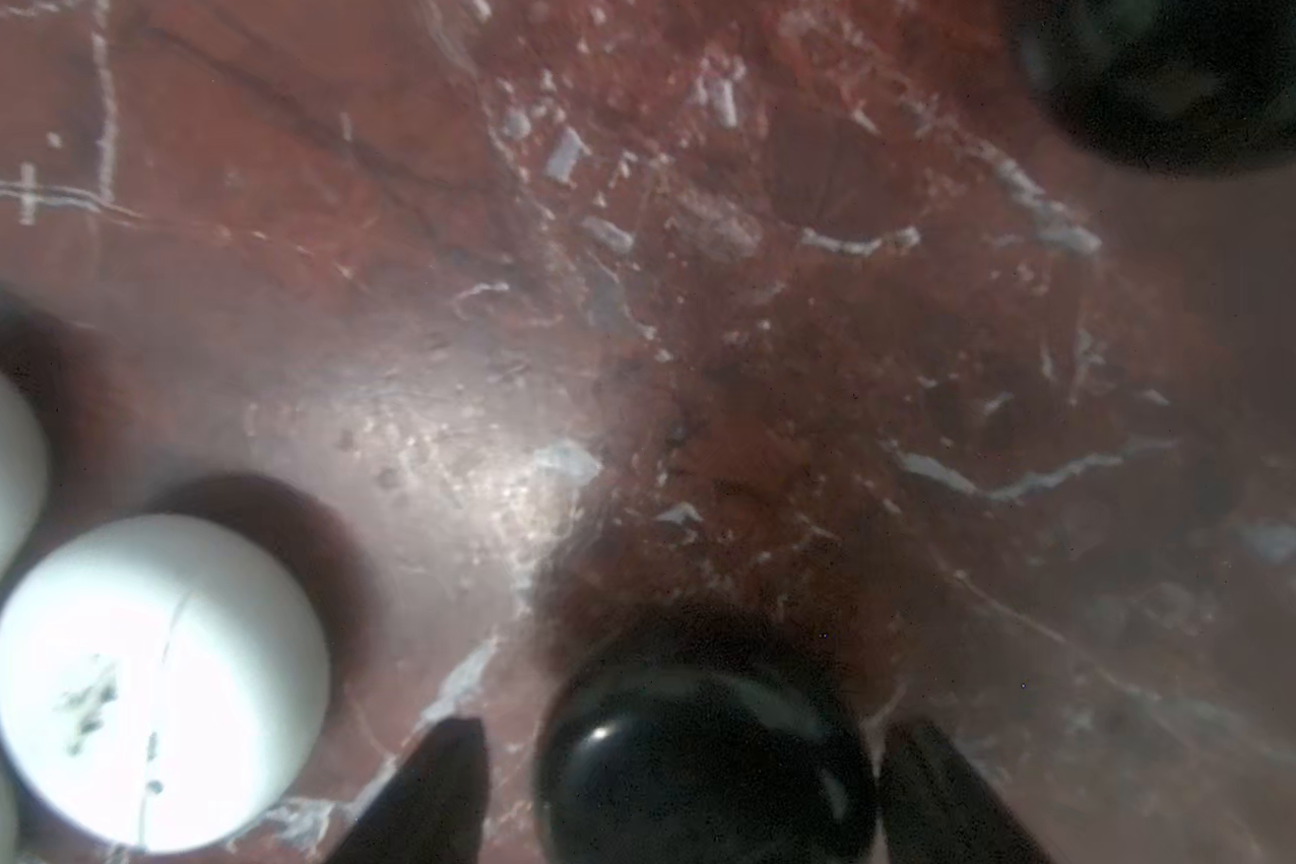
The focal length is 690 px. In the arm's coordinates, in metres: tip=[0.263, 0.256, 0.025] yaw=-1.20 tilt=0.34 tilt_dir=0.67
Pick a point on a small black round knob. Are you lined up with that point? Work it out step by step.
Small black round knob: pixel (706, 766)
Going straight down, the gripper lands at: (682, 751)
Error right in the image ≈ 0.004 m
Error up in the image ≈ 0.001 m
Image right, in the arm's axes = (cos(yaw), sin(yaw)) = (cos(-1.20), sin(-1.20)) = (0.362, -0.932)
Image up, in the arm's axes = (-sin(yaw), cos(yaw)) = (0.932, 0.362)
Move = error right · image right + error up · image up = 0.004 · (0.362, -0.932) + 0.001 · (0.932, 0.362) = (0.002, -0.003) m
Target = tip + move = (0.263, 0.256) + (0.002, -0.003) = (0.265, 0.253) m
Distance to move = √(0.002² + (-0.003)²) = 0.004 m
Lined up (within 0.02 m)? 0.004 < 0.02, so yes
